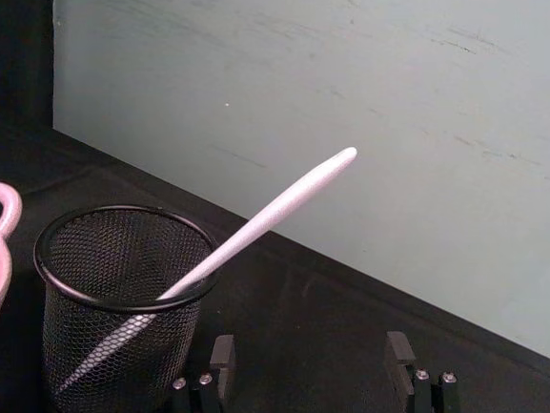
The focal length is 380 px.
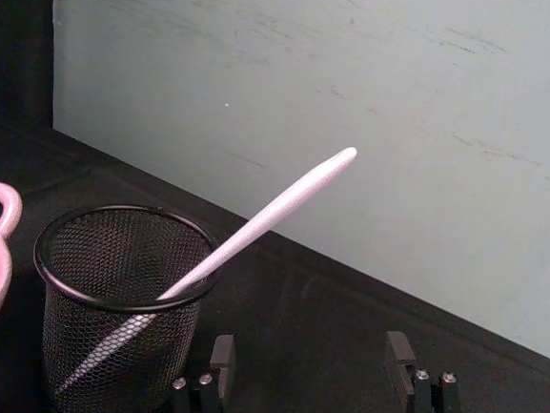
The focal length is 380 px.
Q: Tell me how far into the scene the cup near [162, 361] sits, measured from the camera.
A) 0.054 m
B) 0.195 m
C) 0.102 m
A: B)
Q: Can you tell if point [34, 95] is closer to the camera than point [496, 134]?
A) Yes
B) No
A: B)
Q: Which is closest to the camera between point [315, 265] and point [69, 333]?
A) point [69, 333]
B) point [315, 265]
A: A)
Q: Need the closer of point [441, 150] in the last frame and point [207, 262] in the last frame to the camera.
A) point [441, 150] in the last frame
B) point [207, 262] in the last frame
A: B)
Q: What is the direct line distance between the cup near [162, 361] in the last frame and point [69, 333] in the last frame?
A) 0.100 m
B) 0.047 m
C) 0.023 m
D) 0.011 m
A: B)
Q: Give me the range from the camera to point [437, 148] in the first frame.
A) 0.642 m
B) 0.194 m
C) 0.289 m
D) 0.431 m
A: A)
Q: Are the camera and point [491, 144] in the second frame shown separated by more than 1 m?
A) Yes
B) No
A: B)
